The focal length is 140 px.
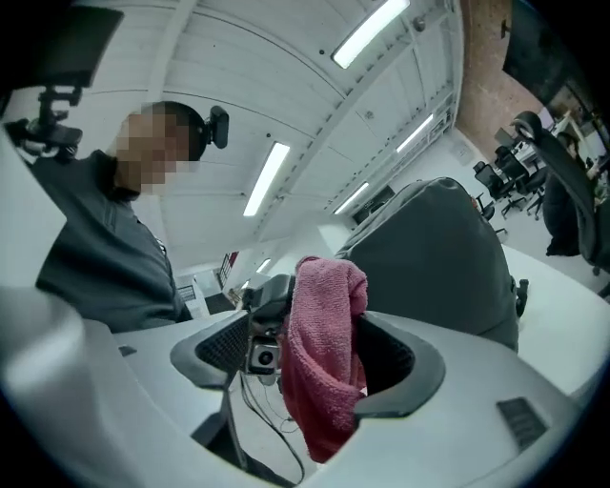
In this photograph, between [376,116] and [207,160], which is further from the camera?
[376,116]

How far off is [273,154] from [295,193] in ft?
5.39

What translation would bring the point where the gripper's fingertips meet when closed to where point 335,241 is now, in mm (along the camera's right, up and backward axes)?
(936, 64, -3946)

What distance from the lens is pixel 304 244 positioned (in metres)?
4.30

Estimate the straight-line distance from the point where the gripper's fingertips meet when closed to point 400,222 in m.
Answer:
0.19

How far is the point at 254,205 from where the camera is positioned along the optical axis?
6.837 feet

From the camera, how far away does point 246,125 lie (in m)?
1.37

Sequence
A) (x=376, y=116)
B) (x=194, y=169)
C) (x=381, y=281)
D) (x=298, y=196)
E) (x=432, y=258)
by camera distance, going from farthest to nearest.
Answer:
(x=298, y=196) > (x=376, y=116) > (x=194, y=169) > (x=381, y=281) > (x=432, y=258)

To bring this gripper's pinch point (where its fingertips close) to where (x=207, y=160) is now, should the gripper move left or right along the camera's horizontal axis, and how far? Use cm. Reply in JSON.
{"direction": "left", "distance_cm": 119.2}

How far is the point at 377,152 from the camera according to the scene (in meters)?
3.08

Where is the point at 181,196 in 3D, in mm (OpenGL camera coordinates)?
(-1741, 652, -1674)

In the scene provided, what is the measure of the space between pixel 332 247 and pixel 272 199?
79.34 inches

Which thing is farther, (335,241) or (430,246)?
(335,241)

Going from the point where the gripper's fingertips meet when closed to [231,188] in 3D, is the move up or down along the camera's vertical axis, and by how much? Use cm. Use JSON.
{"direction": "up", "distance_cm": 90.8}

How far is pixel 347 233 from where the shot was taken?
4725 mm

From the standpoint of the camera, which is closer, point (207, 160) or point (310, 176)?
point (207, 160)

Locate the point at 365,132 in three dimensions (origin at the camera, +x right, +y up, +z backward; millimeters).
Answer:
(1233, 2152, -2288)

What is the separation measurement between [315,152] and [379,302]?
2.39 m

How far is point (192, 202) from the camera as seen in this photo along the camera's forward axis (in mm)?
1868

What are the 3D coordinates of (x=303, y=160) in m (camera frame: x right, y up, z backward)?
(0.020, 1.369, -2.238)

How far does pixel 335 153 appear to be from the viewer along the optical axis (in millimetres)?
2542

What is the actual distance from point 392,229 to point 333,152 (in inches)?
112.68

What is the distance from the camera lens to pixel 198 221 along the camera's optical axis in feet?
7.43

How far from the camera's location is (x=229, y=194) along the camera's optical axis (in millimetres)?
2171

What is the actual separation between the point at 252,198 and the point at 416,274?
2068mm

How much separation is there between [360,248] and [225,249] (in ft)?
11.81

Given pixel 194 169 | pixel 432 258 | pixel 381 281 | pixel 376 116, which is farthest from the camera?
pixel 376 116
